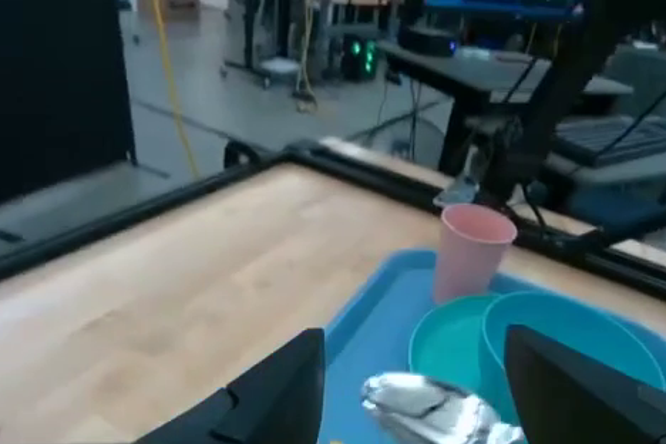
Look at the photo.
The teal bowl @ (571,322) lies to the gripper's right.
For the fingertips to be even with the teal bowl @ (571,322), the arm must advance 0.299 metres.
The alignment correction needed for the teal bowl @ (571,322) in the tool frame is 0.184 metres right and 0.150 metres down.
